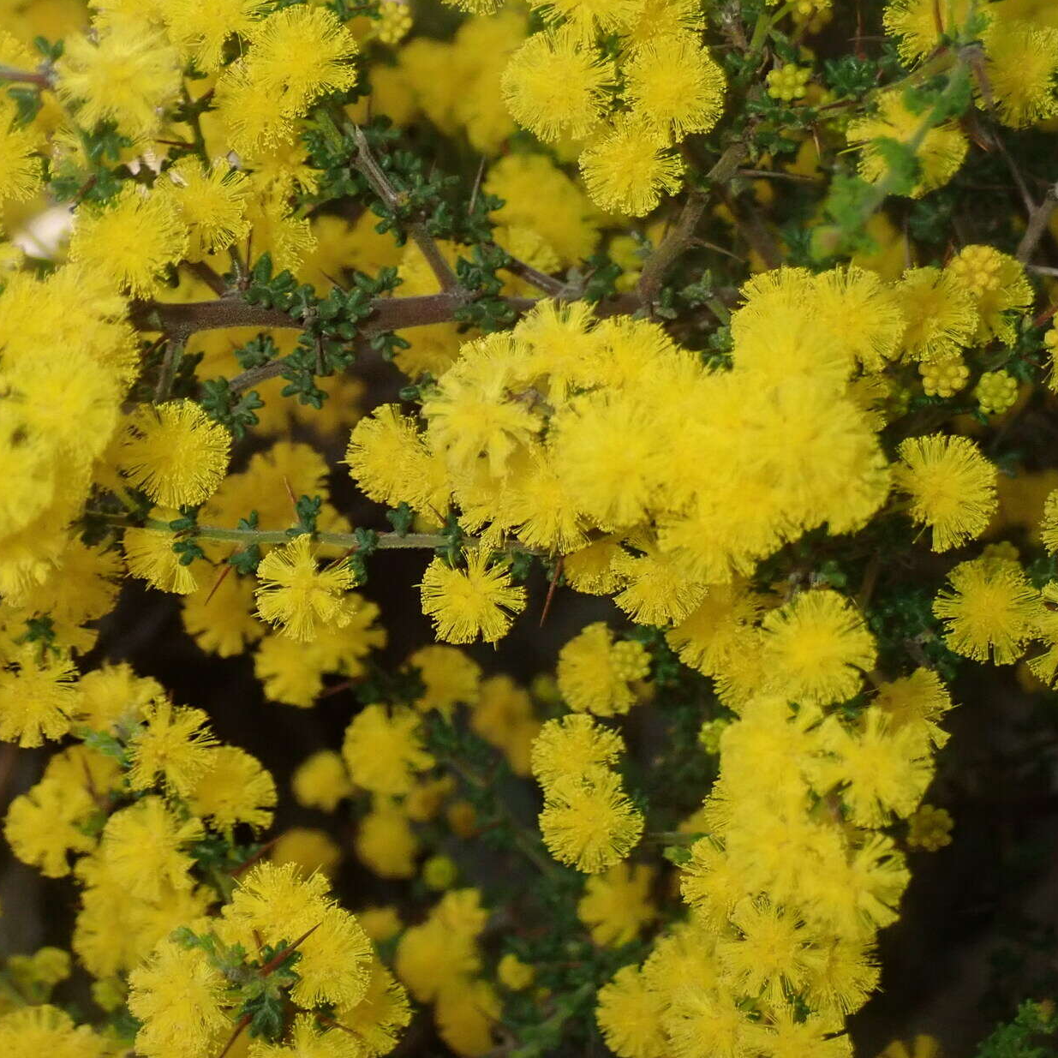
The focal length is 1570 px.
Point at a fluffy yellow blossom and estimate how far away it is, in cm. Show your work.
Location: (470, 599)
Edge pixels: (421, 592), (521, 606)
Span in the image = √((521 − 421)² + (606 − 592)²) = 101 px
Actual span ≈ 1.2 cm
Distance from the camera = focal length × actual span ÷ span in the image = 1570 × 1.2 ÷ 101 = 18.7 cm
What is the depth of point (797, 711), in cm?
16.2
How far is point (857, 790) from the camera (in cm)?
15.8
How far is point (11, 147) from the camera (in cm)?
17.5
